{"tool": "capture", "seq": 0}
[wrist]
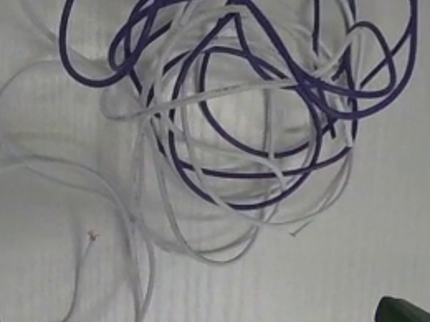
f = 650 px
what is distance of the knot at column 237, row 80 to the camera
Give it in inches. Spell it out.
Nine inches
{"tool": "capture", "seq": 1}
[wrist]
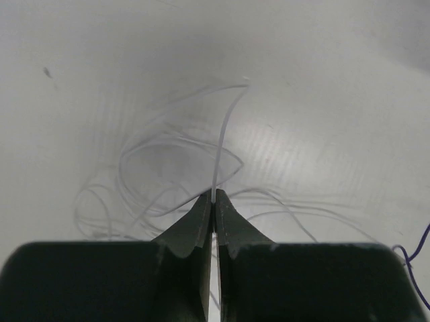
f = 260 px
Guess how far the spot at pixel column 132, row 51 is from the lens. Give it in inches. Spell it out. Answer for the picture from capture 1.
Seven inches
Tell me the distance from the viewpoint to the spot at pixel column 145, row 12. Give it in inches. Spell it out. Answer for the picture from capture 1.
Seven inches
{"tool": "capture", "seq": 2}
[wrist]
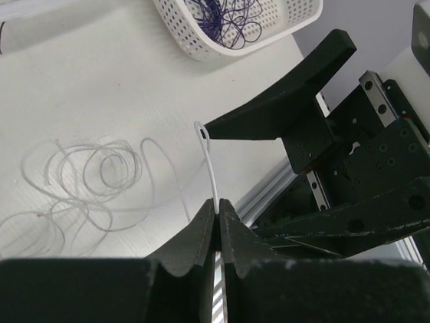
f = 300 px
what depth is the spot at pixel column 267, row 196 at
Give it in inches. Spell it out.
Twenty-two inches
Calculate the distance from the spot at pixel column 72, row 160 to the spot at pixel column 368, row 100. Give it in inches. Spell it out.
Fourteen inches
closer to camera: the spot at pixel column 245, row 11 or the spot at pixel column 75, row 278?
The spot at pixel column 75, row 278
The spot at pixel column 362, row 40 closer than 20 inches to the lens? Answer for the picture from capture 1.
Yes
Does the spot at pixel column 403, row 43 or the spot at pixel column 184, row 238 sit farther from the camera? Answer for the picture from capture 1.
The spot at pixel column 403, row 43
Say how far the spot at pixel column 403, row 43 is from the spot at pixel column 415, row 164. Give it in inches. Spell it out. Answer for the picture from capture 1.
Four inches
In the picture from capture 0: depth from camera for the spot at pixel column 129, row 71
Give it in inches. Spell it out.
Eight inches
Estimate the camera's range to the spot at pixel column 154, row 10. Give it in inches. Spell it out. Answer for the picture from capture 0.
Eight inches
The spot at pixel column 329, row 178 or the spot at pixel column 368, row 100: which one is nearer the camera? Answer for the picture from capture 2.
The spot at pixel column 368, row 100
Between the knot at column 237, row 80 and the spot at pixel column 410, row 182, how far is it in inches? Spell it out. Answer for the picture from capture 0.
Three inches
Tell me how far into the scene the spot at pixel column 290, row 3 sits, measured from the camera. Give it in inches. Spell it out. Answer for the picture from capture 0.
Nine inches
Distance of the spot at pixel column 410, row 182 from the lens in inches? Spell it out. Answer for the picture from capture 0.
Ten inches
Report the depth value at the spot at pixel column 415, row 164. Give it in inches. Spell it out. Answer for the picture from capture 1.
Eight inches
